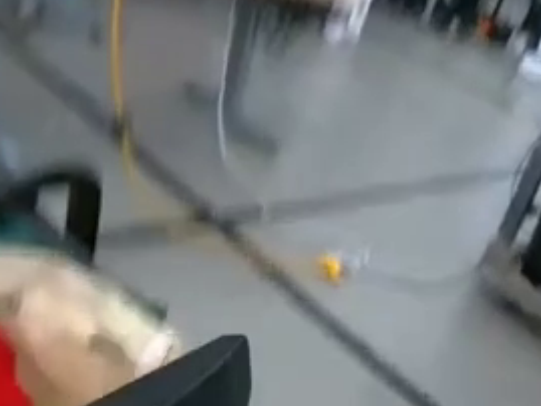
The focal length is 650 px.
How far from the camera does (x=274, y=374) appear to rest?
1.800 meters

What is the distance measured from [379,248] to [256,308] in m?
0.721

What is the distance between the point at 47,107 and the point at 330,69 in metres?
2.248

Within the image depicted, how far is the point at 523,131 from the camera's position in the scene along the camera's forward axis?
4.663m

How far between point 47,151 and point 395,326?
1482mm

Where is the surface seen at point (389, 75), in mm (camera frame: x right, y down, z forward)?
(922, -981, 5010)

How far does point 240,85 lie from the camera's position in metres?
3.231

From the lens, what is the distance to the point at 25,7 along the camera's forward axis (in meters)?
3.899

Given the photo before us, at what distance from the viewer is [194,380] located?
0.088 m

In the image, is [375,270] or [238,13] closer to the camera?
[375,270]

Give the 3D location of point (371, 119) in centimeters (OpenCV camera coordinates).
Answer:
(62.1, -50.7, 397.7)

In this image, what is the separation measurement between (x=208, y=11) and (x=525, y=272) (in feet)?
11.782

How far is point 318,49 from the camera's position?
5.078 m

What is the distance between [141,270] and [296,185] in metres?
0.988

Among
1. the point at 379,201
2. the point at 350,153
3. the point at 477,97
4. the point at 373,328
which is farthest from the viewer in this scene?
the point at 477,97

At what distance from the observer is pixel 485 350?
2.097 m

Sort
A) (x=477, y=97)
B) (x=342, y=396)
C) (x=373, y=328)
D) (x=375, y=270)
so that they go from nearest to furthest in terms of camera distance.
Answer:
(x=342, y=396)
(x=373, y=328)
(x=375, y=270)
(x=477, y=97)

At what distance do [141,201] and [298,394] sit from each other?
105.7cm

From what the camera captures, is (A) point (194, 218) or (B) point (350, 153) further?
(B) point (350, 153)

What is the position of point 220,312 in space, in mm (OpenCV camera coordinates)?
(-143, 330, 1996)

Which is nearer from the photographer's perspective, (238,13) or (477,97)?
(238,13)

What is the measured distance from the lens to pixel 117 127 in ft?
9.937

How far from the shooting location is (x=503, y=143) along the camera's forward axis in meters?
4.228
